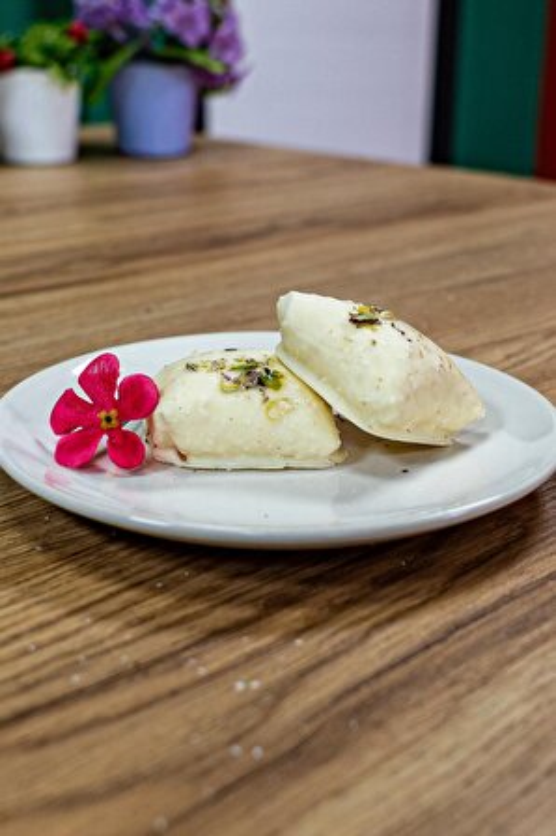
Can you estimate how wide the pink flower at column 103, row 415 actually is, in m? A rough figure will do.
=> A grasp on the pink flower at column 103, row 415 requires a jaw opening of about 0.04 metres.
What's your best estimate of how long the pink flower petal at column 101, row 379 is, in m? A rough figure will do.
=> Based on the photo, the length of the pink flower petal at column 101, row 379 is estimated at 0.02 metres.
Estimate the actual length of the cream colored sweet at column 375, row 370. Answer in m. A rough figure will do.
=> The longest visible dimension of the cream colored sweet at column 375, row 370 is 0.07 metres.
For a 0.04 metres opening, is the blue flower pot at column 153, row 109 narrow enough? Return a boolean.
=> False
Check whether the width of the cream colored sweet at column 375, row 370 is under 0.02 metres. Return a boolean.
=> False
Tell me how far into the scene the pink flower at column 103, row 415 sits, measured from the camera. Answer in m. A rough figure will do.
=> The pink flower at column 103, row 415 has a depth from the camera of 0.57 metres.
